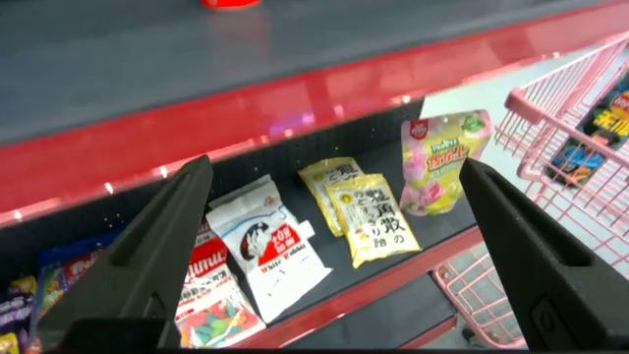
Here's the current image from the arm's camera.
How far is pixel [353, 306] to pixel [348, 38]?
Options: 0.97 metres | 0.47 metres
0.47 metres
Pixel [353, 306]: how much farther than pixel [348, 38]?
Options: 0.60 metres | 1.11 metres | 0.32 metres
0.32 metres
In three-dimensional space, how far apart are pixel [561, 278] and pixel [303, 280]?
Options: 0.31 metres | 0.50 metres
0.50 metres
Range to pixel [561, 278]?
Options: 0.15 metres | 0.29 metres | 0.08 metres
0.08 metres
